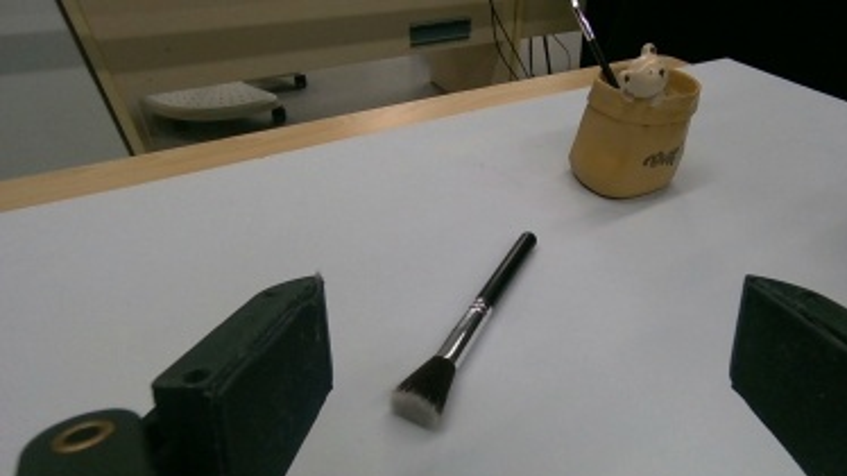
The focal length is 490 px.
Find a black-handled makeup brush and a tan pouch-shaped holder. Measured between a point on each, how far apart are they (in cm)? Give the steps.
Black-handled makeup brush: at (417, 400), depth ≈ 21.3 cm
Tan pouch-shaped holder: at (630, 132), depth ≈ 33.7 cm
Difference in the image plane ≈ 20.0 cm
Depth difference = 33.7 - 21.3 = 12.4 cm
Distance = √(difference in the image plane² + depth difference²) = √(20.0² + 12.4²) = 23.5 cm
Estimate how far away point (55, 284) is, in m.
0.278
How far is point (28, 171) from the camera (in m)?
1.122
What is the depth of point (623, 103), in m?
0.327
